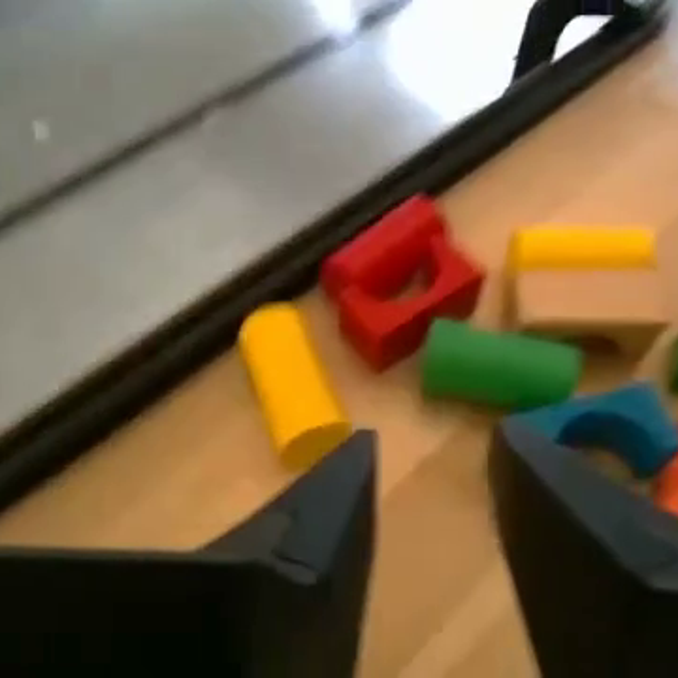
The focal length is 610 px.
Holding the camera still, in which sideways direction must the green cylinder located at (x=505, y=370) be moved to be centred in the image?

left

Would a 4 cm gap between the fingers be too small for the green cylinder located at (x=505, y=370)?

no

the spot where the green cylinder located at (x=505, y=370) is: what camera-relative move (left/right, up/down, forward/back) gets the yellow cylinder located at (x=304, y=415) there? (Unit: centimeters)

right 7.9 cm, up 1.7 cm, forward 0.9 cm

